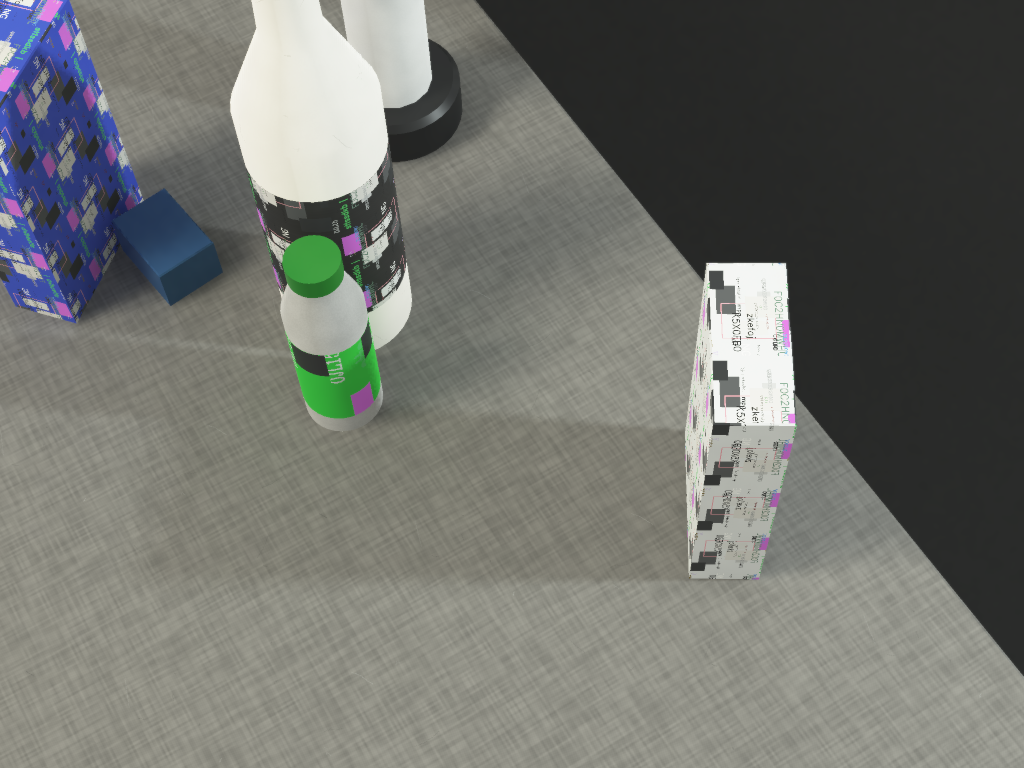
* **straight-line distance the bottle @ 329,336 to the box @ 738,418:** 232 mm
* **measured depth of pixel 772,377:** 741 mm
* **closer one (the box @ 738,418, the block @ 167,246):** The box
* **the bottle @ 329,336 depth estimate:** 846 mm
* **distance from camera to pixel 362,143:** 808 mm
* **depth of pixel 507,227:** 1000 mm
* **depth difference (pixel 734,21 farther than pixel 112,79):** 1024 mm
